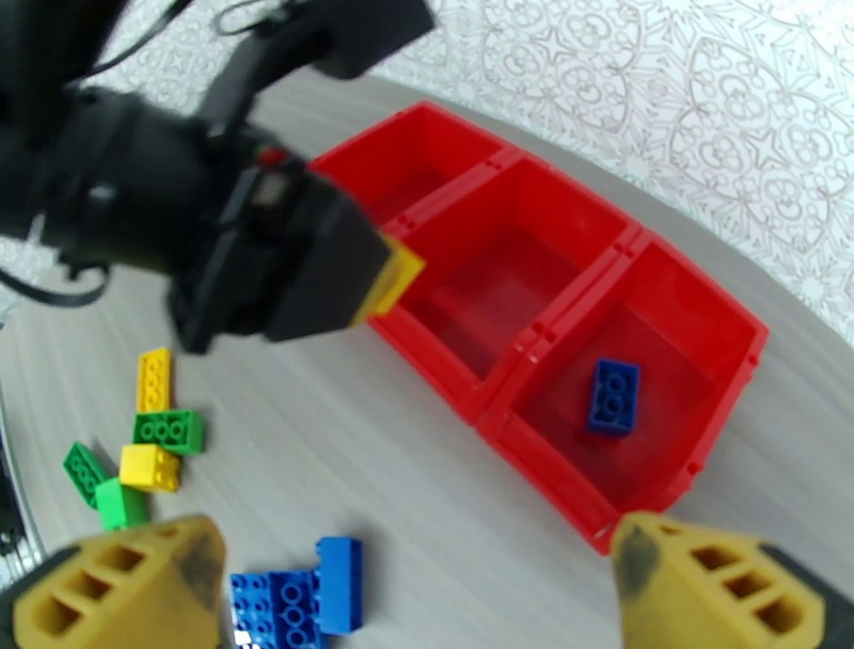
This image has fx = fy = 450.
How far is the blue brick located at (x=339, y=571) displaced sideways from the gripper fingers?
Left: 0.052 metres
find the forward offset of the blue brick located at (x=339, y=571) from the fingertips along the gripper's pointing direction
0.084 metres
By how much should the gripper move forward to bring its tips level with the yellow lego located at (x=149, y=468)?
0.139 metres
How far do I shift left or right to line up with the yellow lego located at (x=149, y=468)?
Left: 0.209 metres
The blue lego located at (x=618, y=379) within 0.2 metres of the fingers' ends?
No
